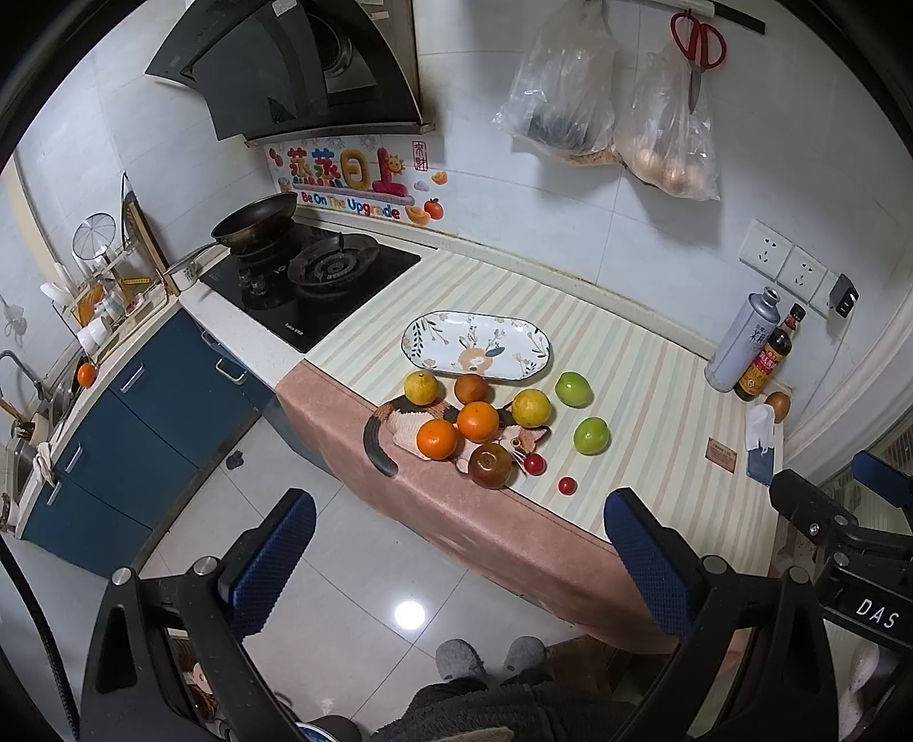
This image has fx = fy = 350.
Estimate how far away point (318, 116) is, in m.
0.642
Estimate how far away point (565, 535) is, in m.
0.458
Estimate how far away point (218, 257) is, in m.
1.021
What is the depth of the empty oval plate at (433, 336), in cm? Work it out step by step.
Physical span: about 28.8 cm
Opposite edges: (403, 335), (552, 357)
Span in the image = sqrt((552 - 403)^2 + (357 - 335)^2) = 151 px
Depth = focal length * physical span / span in the image = 350 * 28.8 / 151 = 66.8 cm
